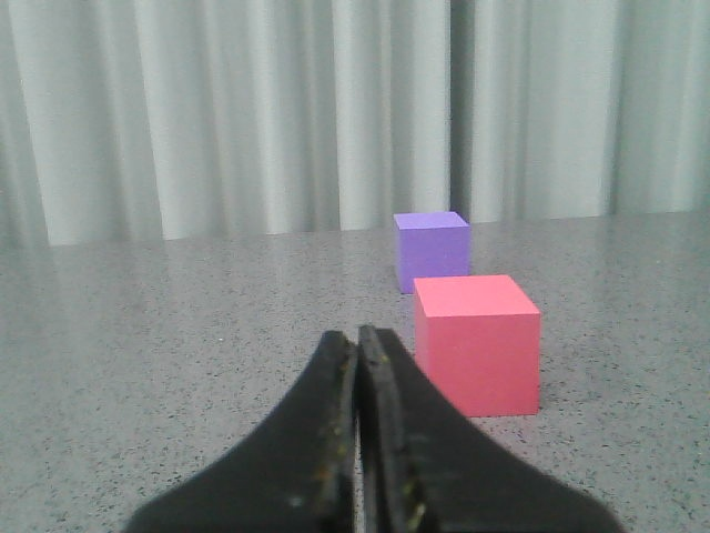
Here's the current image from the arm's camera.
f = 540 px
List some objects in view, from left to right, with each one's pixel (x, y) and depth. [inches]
white curtain: [123, 119], 27.8 in
purple cube: [429, 244], 18.7 in
red cube: [477, 339], 11.4 in

